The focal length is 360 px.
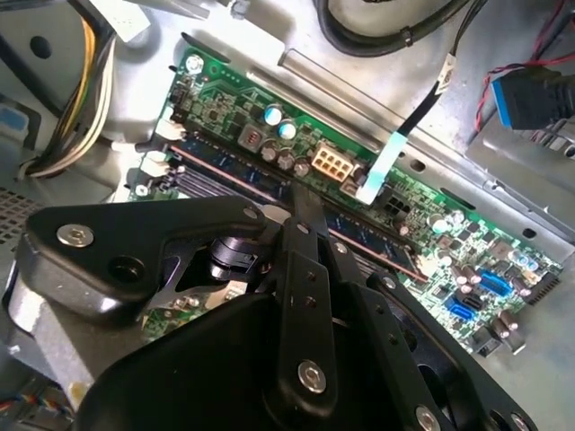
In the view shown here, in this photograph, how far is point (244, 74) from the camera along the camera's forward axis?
6.72 inches

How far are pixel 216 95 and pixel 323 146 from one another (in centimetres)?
5.8

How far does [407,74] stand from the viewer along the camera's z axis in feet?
0.584

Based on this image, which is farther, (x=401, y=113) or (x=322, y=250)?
(x=401, y=113)

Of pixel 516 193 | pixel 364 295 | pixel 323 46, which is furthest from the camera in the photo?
pixel 323 46

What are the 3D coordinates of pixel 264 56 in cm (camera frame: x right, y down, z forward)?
(-1.1, -7.5, 16.8)

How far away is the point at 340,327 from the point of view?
0.090m

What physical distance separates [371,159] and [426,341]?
10.6 cm

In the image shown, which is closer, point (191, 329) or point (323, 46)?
point (191, 329)

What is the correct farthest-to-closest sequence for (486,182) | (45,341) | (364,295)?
(486,182) → (364,295) → (45,341)

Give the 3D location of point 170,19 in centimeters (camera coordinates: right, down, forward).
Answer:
(-5.5, -9.2, 16.6)

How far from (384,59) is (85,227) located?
0.518 ft

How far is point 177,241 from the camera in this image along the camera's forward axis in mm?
88

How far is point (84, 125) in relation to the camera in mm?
180

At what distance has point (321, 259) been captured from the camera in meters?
0.122

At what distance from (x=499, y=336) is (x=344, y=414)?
20.5cm

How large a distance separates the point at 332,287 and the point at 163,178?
0.111 meters

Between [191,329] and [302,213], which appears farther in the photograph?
[302,213]

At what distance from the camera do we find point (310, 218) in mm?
140

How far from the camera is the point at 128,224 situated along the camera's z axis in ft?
0.265

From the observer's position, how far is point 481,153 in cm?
17.9

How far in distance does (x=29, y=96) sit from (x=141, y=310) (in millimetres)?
174

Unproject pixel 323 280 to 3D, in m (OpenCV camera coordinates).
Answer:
(0.010, 0.017, 0.094)
